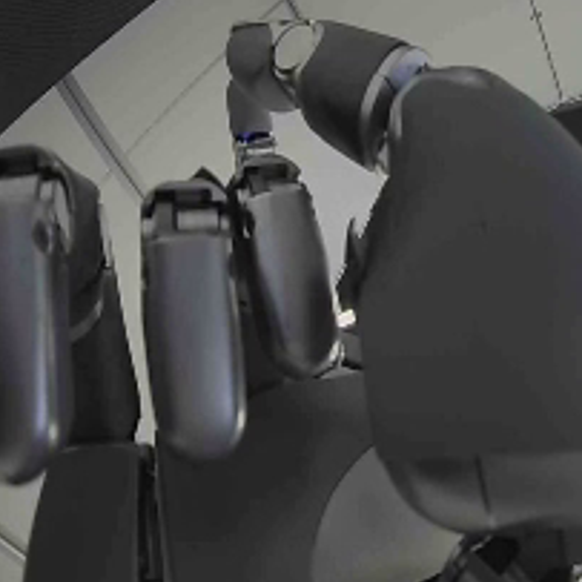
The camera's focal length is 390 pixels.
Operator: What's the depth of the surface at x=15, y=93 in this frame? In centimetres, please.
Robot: About 52 cm
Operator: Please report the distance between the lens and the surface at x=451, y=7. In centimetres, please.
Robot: About 135 cm
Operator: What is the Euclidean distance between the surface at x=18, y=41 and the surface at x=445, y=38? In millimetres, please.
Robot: About 1611 mm
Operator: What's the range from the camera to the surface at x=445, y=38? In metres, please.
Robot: About 1.44 m
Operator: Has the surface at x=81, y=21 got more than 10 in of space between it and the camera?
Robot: Yep
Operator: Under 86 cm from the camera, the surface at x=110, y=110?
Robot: Nope
